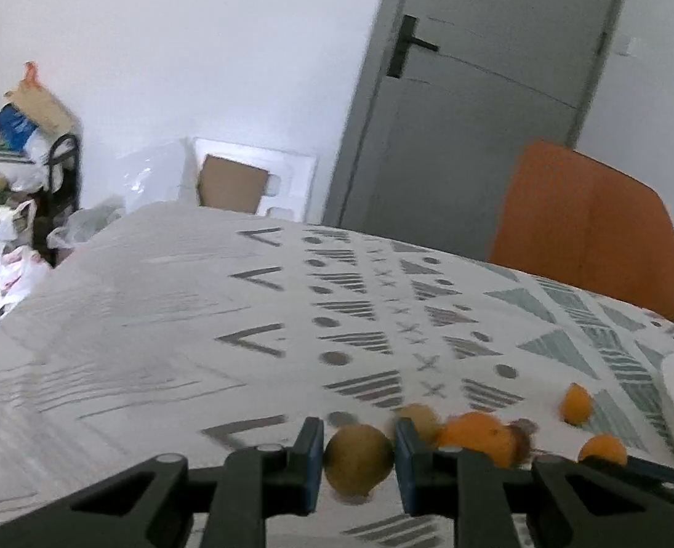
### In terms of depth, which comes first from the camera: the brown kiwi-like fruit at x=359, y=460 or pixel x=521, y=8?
The closer one is the brown kiwi-like fruit at x=359, y=460.

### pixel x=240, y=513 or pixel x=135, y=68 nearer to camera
Pixel x=240, y=513, by the look of it.

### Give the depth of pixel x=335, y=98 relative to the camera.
5.1 feet, roughly.

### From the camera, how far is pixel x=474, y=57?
I'd say 4.9 feet.

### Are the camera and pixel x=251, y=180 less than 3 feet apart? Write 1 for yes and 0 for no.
0

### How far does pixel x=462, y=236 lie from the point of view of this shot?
Close to 5.9 feet.

